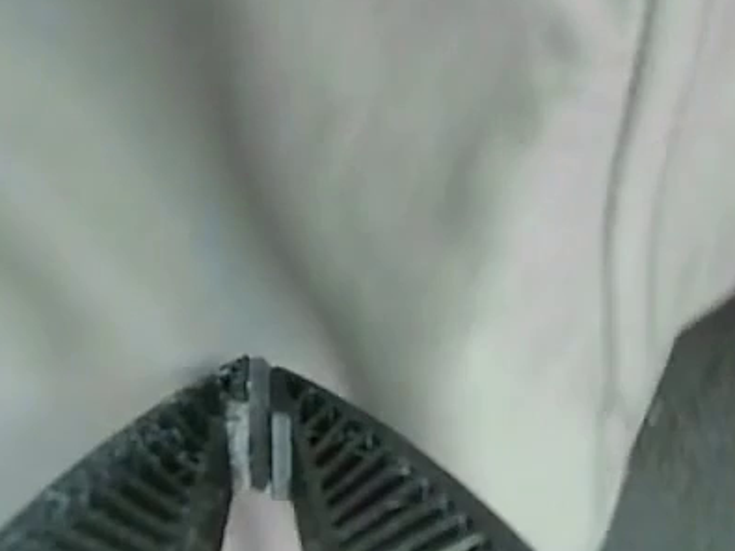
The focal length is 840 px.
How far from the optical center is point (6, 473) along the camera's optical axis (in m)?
0.14

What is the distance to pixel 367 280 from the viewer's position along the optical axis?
138 mm

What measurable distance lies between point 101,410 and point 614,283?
8.8cm

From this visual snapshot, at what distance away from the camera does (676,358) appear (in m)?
0.15

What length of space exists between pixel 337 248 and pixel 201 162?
26 millimetres

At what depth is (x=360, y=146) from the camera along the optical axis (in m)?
0.13

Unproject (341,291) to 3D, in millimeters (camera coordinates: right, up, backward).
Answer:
(-4, -3, -138)

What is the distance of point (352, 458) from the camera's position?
0.354ft

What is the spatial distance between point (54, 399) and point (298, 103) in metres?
0.07

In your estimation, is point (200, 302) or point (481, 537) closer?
point (481, 537)

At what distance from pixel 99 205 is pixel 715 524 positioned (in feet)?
0.41

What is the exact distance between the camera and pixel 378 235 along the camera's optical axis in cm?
13.7

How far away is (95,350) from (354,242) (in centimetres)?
4.7

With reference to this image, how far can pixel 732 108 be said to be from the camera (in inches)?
5.48

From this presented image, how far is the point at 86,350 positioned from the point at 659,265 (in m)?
0.10

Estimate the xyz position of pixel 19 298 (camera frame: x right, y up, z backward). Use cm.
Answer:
(-5.8, -0.4, -13.7)

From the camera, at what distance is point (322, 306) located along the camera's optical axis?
0.14 metres

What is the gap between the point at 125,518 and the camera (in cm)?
9.3

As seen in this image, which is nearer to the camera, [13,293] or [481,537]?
[481,537]

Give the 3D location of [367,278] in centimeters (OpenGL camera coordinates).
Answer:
(0.0, 0.0, -13.8)
